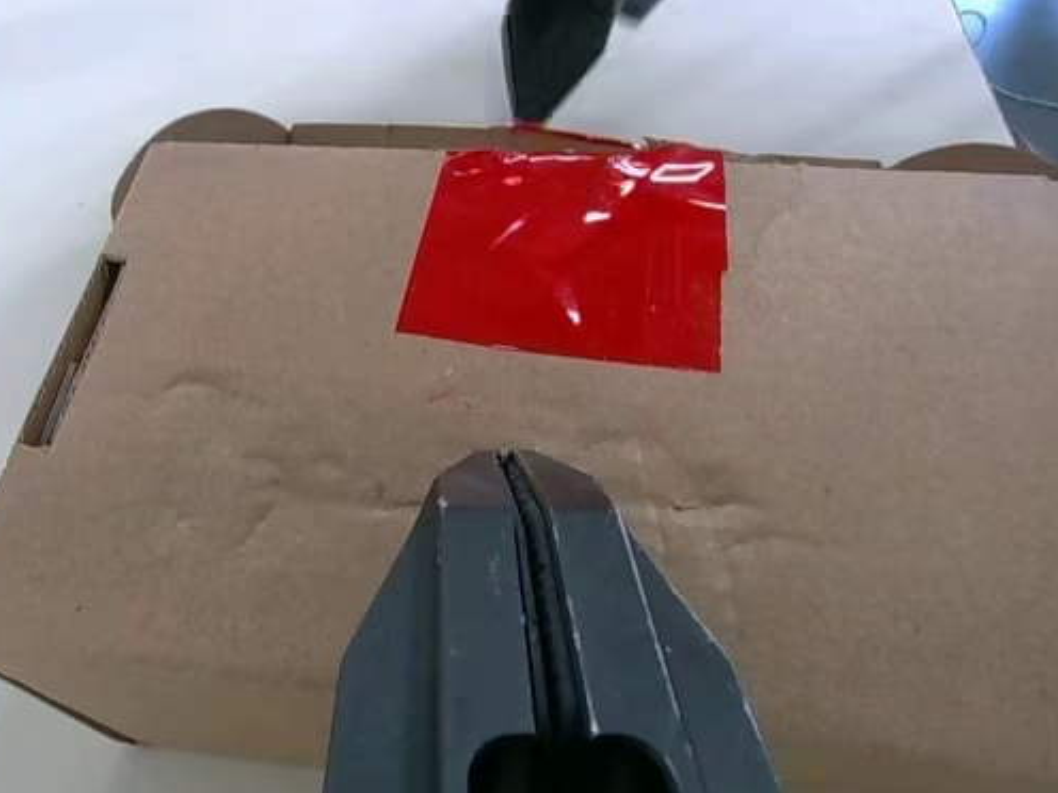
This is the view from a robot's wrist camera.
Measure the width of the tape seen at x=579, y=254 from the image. around 4.4cm
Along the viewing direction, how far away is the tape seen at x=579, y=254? around 12.0cm
